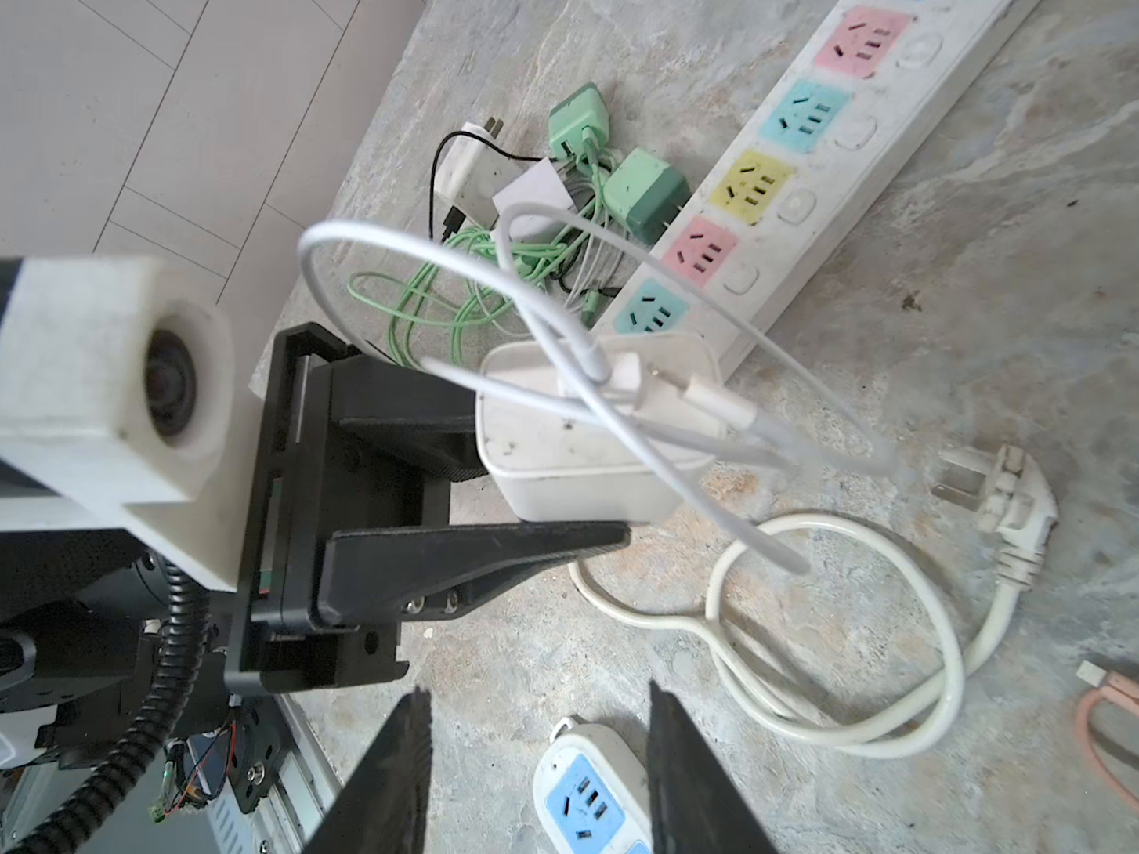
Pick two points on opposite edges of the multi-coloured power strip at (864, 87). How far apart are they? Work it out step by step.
Actual span ≈ 8.1 cm
Edges: (809, 41), (925, 137)
Span in the image = √((925 - 809)² + (137 - 41)²) = 151 px
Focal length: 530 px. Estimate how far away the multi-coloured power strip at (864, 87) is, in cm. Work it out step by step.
Distance from the camera = focal length · actual span / span in the image = 530 · 8.1 / 151 = 28.4 cm
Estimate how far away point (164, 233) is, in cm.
58.8
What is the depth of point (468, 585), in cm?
15.6
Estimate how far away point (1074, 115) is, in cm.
24.2
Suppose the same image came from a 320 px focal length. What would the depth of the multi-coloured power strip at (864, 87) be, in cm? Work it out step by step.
Distance from the camera = focal length · actual span / span in the image = 320 · 8.1 / 151 = 17.2 cm
